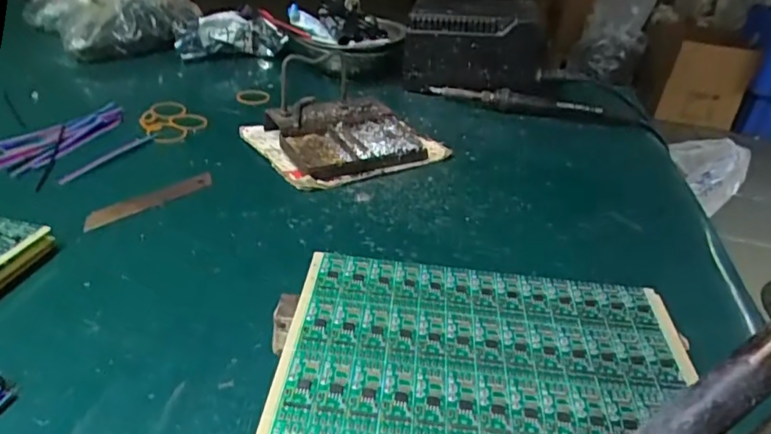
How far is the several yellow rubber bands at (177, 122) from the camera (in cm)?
49.4
